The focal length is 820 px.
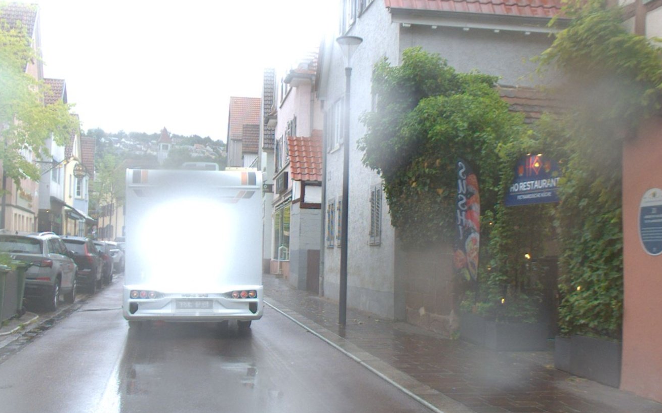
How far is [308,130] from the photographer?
30.9m

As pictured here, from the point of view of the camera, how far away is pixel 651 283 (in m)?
8.41

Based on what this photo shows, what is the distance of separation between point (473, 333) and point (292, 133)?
21.4 meters

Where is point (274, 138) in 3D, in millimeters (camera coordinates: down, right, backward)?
(-3556, -3092, -44683)

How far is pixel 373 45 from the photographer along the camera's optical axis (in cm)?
1856

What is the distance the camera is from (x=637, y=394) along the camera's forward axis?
27.6ft

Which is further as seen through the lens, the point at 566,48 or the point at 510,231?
the point at 510,231

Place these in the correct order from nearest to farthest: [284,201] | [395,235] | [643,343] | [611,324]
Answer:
[643,343] < [611,324] < [395,235] < [284,201]

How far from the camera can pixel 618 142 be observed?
906cm

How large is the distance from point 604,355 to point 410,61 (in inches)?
259

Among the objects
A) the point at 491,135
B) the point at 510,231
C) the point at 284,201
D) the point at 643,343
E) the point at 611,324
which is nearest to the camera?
the point at 643,343

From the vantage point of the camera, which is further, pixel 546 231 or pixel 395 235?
pixel 395 235

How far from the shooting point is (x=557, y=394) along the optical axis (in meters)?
8.35

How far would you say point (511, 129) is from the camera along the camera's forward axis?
13.1 metres

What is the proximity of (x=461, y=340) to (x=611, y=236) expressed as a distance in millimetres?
4337

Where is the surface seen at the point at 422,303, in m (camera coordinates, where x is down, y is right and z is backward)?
(1.66, 1.63, -14.70)

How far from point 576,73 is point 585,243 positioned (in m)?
1.95

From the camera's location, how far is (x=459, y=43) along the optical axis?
658 inches

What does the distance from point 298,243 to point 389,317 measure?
40.2 ft

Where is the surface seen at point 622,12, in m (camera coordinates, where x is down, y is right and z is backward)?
(-1.89, 2.97, -8.61)

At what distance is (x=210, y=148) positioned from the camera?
12.8 meters

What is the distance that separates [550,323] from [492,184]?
8.34 feet

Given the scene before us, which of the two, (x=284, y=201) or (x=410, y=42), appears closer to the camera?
(x=410, y=42)
